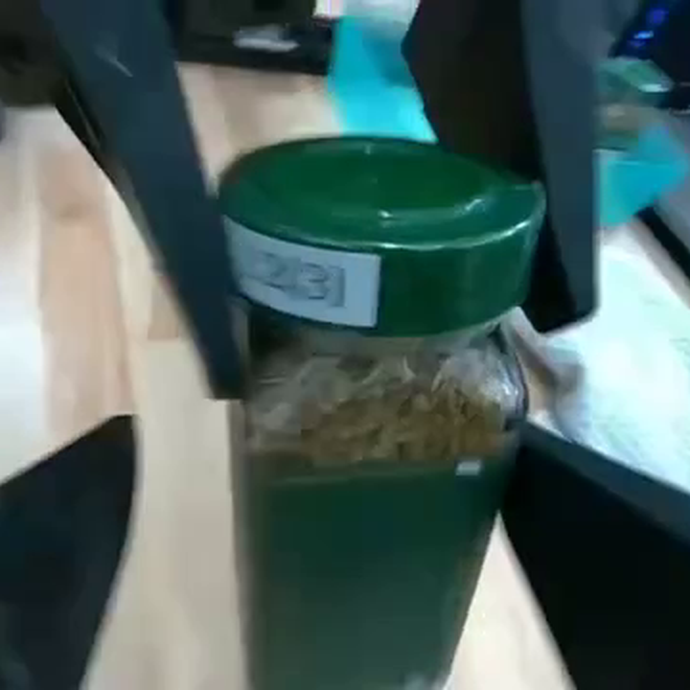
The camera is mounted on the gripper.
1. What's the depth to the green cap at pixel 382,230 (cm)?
7 cm.
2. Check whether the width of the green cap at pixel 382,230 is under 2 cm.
No.
